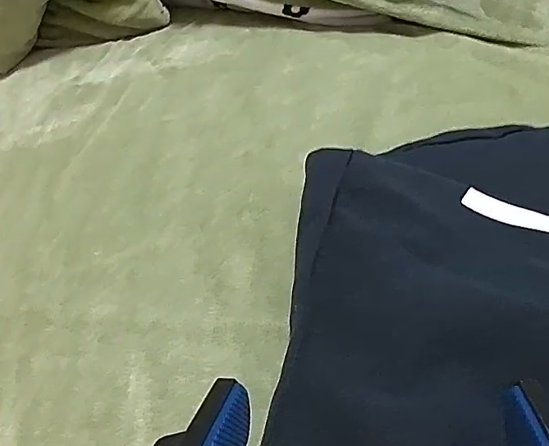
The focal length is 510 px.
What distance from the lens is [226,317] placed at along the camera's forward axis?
0.237 meters

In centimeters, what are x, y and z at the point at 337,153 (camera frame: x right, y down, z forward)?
(3.3, -3.7, 26.7)

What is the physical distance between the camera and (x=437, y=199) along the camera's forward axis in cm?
23.4

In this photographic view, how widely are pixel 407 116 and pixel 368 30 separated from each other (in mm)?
163

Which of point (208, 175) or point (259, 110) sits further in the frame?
point (259, 110)

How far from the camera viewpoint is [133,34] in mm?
552

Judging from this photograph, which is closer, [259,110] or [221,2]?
[259,110]

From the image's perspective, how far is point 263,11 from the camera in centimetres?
49.3

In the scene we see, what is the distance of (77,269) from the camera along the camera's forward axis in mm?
278

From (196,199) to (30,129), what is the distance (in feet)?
0.752

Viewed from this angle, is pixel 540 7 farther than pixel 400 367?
Yes

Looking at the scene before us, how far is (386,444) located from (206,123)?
10.84 inches

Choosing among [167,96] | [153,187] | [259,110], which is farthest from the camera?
[167,96]

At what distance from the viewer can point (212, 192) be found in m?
0.308

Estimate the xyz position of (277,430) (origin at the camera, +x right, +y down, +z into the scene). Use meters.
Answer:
(-0.001, 0.072, 0.167)

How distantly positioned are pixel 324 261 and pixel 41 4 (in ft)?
1.679

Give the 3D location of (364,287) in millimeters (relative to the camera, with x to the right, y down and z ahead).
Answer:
(37, 26, 203)

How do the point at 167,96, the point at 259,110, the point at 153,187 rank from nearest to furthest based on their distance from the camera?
the point at 153,187 < the point at 259,110 < the point at 167,96

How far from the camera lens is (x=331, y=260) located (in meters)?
0.219

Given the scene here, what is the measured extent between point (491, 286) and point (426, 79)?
0.237 m

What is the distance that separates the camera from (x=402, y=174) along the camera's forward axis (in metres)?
0.247

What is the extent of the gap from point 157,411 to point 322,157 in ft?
0.501

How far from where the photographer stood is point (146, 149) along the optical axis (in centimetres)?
35.6
